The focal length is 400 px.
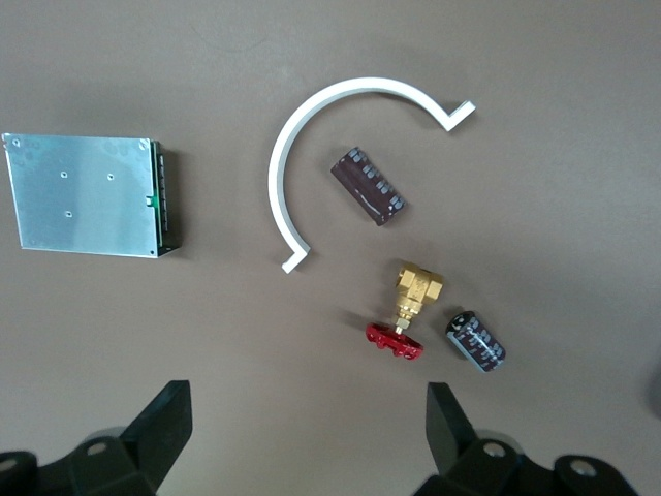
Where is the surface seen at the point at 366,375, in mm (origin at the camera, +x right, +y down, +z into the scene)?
(31, 118, 385)

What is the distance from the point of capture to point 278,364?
15.44 inches

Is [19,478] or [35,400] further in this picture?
[35,400]

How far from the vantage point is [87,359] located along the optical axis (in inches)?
16.36

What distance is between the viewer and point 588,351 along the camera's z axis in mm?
354

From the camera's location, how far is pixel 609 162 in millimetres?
316

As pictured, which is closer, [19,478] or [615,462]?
[19,478]

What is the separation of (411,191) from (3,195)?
1.266 ft

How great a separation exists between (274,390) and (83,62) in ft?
1.133

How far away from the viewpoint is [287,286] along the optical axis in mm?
372

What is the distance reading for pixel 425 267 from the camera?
35.3 centimetres

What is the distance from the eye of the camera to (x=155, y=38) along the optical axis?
332 millimetres

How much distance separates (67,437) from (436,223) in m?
0.461

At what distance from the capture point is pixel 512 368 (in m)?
0.366

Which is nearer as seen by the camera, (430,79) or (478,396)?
(430,79)

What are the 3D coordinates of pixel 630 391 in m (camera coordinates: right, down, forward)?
(0.268, 0.125, 0.358)

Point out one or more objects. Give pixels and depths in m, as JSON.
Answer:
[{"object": "brass valve", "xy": [404, 310], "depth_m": 0.335}, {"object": "smaller black capacitor", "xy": [475, 341], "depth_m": 0.335}, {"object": "dark-brown electrolytic capacitor", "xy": [369, 185], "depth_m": 0.315}, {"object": "grey metal box", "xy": [89, 194], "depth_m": 0.331}]

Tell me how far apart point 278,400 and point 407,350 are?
15.5 cm
